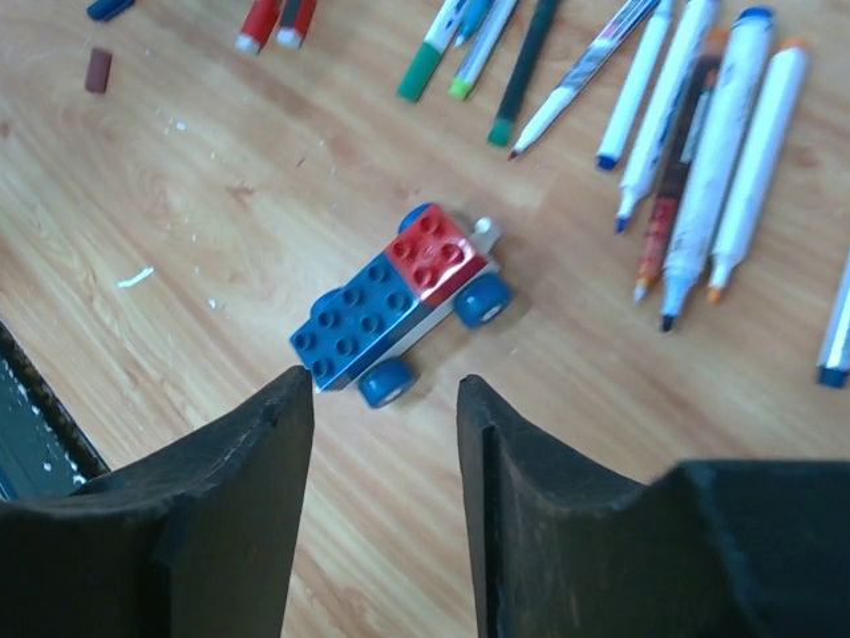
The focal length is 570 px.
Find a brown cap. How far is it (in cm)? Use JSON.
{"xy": [97, 69], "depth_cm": 41.0}
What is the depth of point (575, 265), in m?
0.267
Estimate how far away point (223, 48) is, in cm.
37.1
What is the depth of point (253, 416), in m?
0.107
